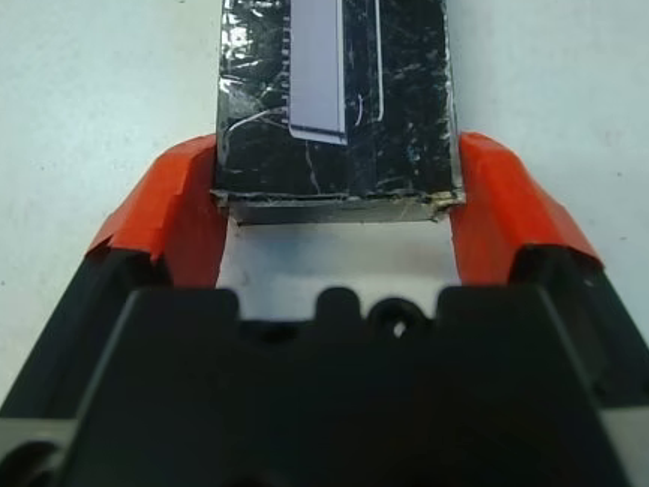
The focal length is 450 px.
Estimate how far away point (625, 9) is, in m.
0.16
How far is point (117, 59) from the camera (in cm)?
15.5
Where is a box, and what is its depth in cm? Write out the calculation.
Position in the image: (337, 119)
Endpoints: (222, 17), (445, 17)
Size in pixels = 445 - 222 = 223 px
Physical size ≈ 5.7 cm
Depth = focal length · physical size / size in pixels = 450 · 5.7 / 223 = 11.5 cm
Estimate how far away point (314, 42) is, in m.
0.11
